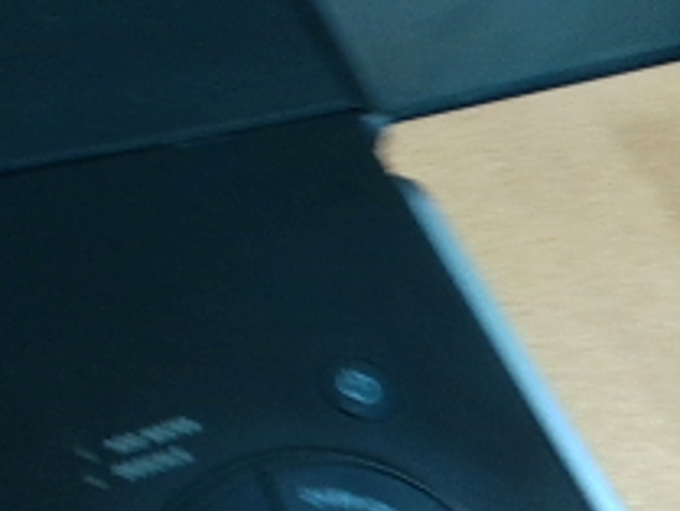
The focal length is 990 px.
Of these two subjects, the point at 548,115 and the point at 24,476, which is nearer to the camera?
the point at 24,476

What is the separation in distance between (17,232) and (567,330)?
0.439 metres

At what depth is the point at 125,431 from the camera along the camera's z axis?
0.172 metres

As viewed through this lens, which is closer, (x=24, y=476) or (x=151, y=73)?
(x=24, y=476)

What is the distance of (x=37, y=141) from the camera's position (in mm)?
206

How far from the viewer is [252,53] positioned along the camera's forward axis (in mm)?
233

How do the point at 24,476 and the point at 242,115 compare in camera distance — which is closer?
the point at 24,476

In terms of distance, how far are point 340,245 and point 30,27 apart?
0.288 feet

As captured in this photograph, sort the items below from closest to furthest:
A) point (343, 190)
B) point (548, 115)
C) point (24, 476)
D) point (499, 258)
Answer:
point (24, 476) → point (343, 190) → point (499, 258) → point (548, 115)

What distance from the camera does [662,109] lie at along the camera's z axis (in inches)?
27.98

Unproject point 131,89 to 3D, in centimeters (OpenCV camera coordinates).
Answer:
(-4.6, -3.7, 21.9)

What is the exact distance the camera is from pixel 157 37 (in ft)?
0.755

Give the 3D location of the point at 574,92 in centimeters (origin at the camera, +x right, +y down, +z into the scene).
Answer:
(16.4, -11.4, 70.4)

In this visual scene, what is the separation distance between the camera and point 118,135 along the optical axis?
0.692ft

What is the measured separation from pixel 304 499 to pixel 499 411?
0.042 meters

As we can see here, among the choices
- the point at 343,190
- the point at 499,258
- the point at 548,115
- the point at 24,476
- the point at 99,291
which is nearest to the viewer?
the point at 24,476

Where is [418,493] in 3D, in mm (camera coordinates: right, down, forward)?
(14, 41, 174)

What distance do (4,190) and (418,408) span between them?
9.2 centimetres

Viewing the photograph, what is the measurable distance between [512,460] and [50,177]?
10.6cm

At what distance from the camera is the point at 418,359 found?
0.191 meters

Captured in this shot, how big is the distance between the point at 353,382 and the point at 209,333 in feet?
0.093

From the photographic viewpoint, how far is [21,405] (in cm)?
17.1

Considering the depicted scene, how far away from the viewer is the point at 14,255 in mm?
189
